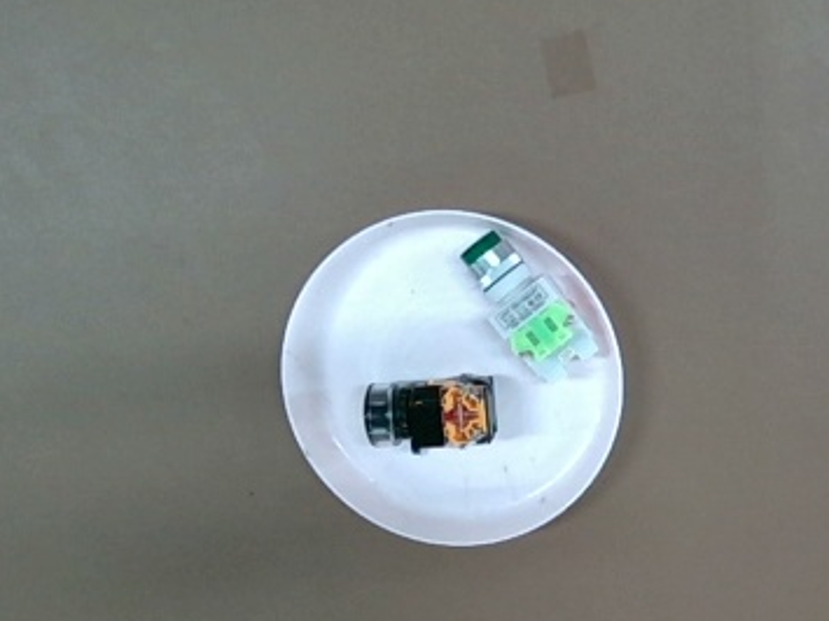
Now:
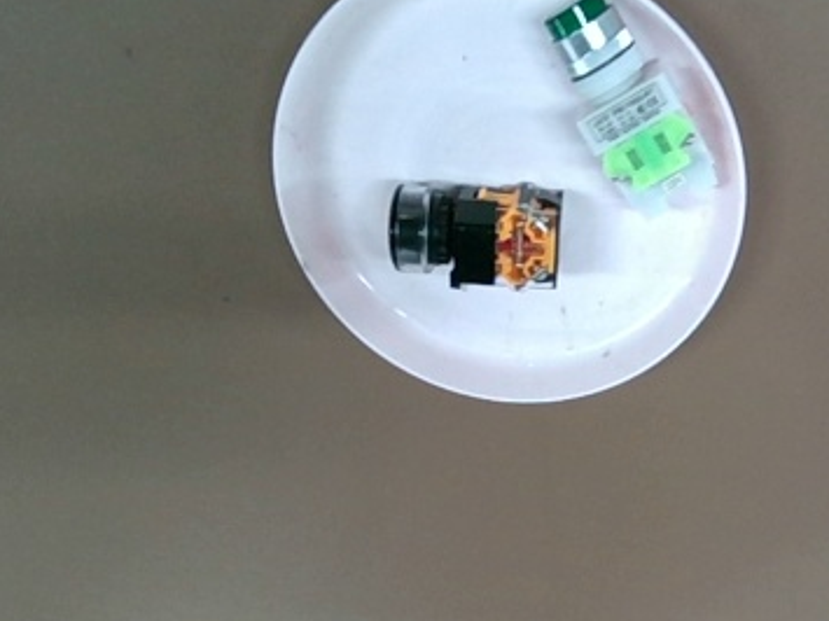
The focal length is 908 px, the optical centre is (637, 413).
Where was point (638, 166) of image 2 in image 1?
[536, 343]
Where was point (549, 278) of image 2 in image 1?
[486, 438]
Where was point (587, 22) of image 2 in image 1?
[486, 250]
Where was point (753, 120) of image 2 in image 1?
[621, 306]
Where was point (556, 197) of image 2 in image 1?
[488, 380]
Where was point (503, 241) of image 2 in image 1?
[447, 412]
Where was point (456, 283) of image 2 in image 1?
[416, 449]
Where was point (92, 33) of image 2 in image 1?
[161, 310]
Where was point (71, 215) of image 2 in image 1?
[139, 442]
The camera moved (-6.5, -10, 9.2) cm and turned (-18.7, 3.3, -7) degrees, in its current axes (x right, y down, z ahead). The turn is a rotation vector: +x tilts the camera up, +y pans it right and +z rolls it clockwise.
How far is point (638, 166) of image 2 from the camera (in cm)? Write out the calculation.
Same point in image 1: (536, 343)
Lens distortion: small
Corrected for the turn = (536, 343) rotated by (18.7, -3.3, 7) degrees = (501, 7)
Shift in y = 7 - 166 = -159 px
Pixels from centre = 7 - 413 = -406 px
Depth = (focal length * move down - pixels from centre * move ahead) / shift = (908 * (-10) - (-406) * 9.2) / (-159) = (-9080 - (-3735.2)) / (-159) = -5344.8 / (-159) = 33.6 cm
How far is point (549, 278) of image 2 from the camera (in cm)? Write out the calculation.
Same point in image 1: (486, 438)
Lens distortion: small
Corrected for the turn = (486, 438) rotated by (18.7, -3.3, 7) degrees = (439, 109)
Shift in y = 109 - 278 = -169 px
Pixels from centre = 109 - 413 = -304 px
Depth = (focal length * move down - pixels from centre * move ahead) / shift = (908 * (-10) - (-304) * 9.2) / (-169) = (-9080 - (-2796.8)) / (-169) = -6283.2 / (-169) = 37.2 cm
